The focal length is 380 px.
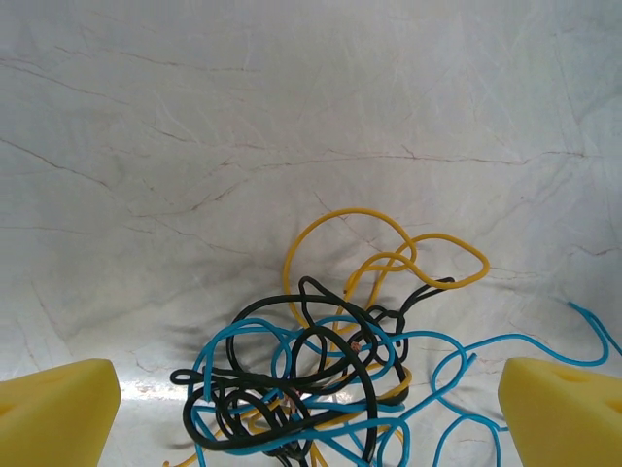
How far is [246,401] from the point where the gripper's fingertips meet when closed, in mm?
44

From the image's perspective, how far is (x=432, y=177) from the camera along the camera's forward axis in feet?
0.524

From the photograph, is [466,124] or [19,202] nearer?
[19,202]

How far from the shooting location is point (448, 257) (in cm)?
16.7

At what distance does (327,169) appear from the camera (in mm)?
145

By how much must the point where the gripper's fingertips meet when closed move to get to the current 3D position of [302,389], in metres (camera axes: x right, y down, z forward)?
(-0.002, 0.019, 0.039)

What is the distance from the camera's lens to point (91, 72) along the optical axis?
0.384 ft

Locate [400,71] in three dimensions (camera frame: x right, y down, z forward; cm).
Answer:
(3.8, -6.4, 15.0)

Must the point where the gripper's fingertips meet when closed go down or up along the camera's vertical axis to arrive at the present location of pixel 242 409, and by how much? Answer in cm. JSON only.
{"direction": "down", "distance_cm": 2.5}

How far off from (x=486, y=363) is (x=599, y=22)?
169 mm

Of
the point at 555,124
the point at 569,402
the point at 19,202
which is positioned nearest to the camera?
the point at 569,402

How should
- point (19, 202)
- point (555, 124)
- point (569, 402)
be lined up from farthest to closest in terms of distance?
point (555, 124)
point (19, 202)
point (569, 402)

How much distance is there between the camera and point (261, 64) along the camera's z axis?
0.436 feet

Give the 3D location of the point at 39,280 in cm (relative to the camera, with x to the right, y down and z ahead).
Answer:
(-8.4, 1.4, 11.9)

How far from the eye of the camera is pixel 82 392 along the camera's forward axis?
0.080m

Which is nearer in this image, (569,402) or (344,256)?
(569,402)

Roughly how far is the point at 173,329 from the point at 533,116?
17.8 cm

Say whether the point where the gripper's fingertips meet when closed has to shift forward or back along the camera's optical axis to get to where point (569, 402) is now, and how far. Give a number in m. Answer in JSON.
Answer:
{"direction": "back", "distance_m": 0.022}

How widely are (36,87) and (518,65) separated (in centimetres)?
18.6

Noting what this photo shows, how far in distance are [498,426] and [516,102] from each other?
0.155 metres

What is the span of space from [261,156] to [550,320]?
166 millimetres

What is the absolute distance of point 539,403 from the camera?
0.079 m

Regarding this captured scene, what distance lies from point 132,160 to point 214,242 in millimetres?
38

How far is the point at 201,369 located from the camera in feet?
0.445

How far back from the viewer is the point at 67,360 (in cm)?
12.4

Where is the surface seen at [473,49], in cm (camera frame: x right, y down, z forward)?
(7.1, -7.8, 15.9)

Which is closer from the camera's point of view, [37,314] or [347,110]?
[37,314]
